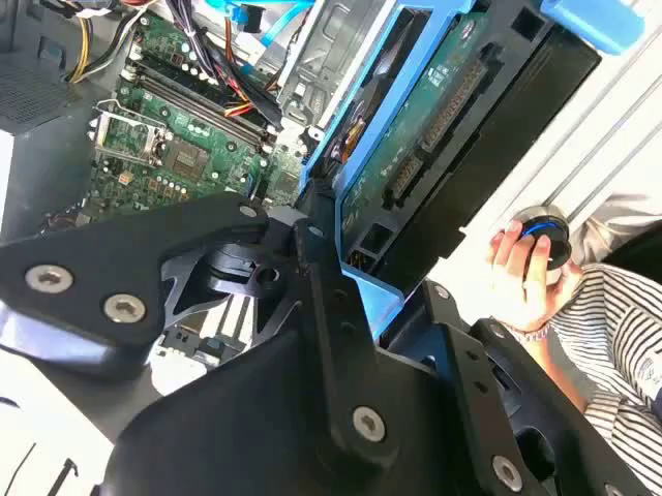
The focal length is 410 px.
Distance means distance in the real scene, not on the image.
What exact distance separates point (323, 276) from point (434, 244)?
43 millimetres

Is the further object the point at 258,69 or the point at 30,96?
the point at 258,69

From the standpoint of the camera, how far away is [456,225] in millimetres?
118

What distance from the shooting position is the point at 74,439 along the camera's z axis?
0.06 meters

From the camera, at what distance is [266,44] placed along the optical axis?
1.171 feet

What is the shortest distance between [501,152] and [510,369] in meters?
0.06

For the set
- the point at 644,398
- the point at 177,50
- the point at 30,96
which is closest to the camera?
the point at 30,96

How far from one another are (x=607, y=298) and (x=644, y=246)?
0.368ft

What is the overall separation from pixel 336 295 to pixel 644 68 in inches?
19.21

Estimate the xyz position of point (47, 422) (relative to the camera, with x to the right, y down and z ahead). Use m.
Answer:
(-0.044, 0.027, 0.063)

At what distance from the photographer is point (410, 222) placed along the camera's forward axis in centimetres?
11.9

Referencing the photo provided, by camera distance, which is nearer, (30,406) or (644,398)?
(30,406)

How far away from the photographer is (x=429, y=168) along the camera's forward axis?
4.38 inches

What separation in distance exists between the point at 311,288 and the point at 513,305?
0.47m

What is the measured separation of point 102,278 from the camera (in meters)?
0.07

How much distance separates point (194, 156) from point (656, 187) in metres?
0.73

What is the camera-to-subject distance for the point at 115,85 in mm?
424

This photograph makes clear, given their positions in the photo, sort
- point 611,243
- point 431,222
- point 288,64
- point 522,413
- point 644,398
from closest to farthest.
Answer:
point 522,413 → point 431,222 → point 288,64 → point 644,398 → point 611,243

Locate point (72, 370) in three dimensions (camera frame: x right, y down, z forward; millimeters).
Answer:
(-39, 19, 62)

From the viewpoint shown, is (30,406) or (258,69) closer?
(30,406)

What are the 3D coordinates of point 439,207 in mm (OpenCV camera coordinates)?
(31, -11, 116)

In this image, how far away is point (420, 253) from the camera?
12.3 centimetres

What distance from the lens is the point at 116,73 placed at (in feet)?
1.37
